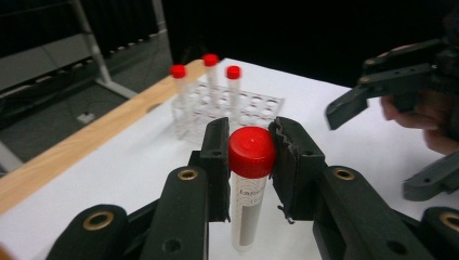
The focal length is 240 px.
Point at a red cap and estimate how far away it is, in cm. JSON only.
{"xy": [252, 150], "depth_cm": 8.5}
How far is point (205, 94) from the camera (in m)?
0.38
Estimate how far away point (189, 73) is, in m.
0.62
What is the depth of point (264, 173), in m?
0.09
